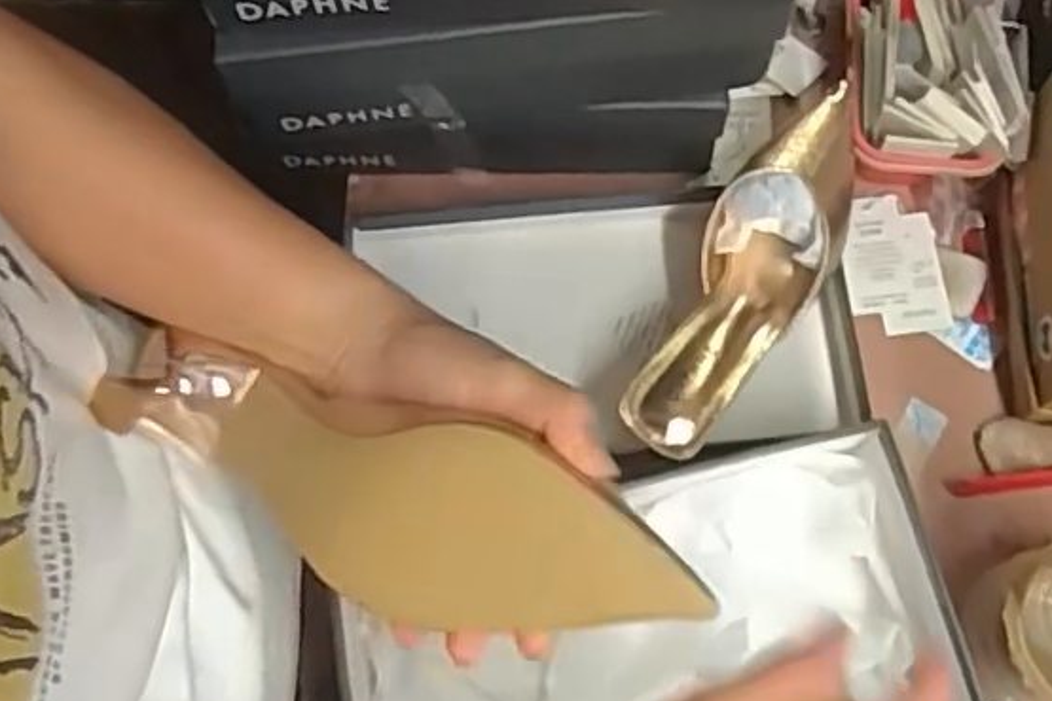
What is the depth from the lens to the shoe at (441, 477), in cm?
38.9
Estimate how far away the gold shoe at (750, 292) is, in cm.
61.7
